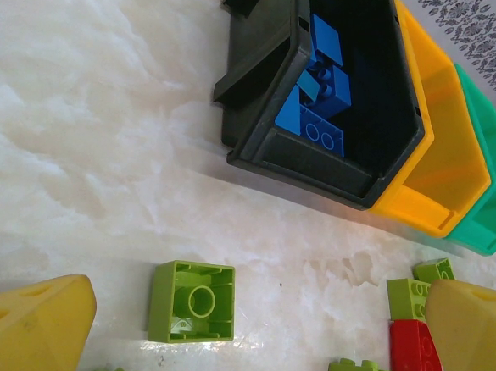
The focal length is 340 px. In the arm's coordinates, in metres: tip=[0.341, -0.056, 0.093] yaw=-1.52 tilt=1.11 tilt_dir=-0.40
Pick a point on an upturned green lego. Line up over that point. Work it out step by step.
Upturned green lego: at (191, 301)
Where the gripper would land: (159, 309)
Error right in the picture ≈ 0.018 m
Error up in the picture ≈ 0.005 m
Picture right, in the arm's axes = (cos(yaw), sin(yaw)) = (cos(-1.52), sin(-1.52)) = (0.051, -0.999)
Picture up, in the arm's axes = (-sin(yaw), cos(yaw)) = (0.999, 0.051)
Move = error right × picture right + error up × picture up = 0.018 × (0.051, -0.999) + 0.005 × (0.999, 0.051) = (0.006, -0.018) m
Target = tip + move = (0.341, -0.056) + (0.006, -0.018) = (0.347, -0.074) m
Length of the move = √(0.006² + (-0.018)²) = 0.019 m
Lined up to begin with (within 0.02 m)? 0.019 < 0.02, so yes
